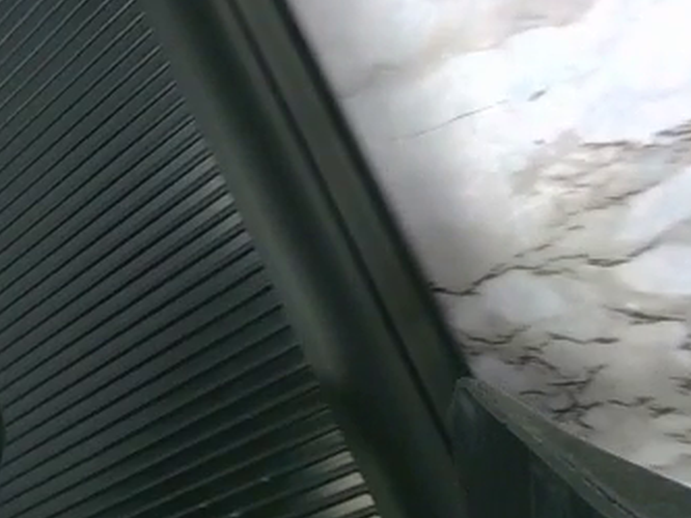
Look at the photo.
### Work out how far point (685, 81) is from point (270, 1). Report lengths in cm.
The distance separating point (685, 81) and point (270, 1) is roughly 10.7 cm.

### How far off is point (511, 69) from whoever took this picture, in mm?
Point (511, 69) is at a depth of 224 mm.

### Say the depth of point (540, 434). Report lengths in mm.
Point (540, 434) is at a depth of 114 mm.

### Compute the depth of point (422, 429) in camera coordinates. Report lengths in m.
From the lens, point (422, 429) is about 0.182 m away.

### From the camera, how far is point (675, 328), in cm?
From the viewpoint of this photo, point (675, 328) is 20.9 cm away.

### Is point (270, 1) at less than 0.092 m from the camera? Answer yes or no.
no

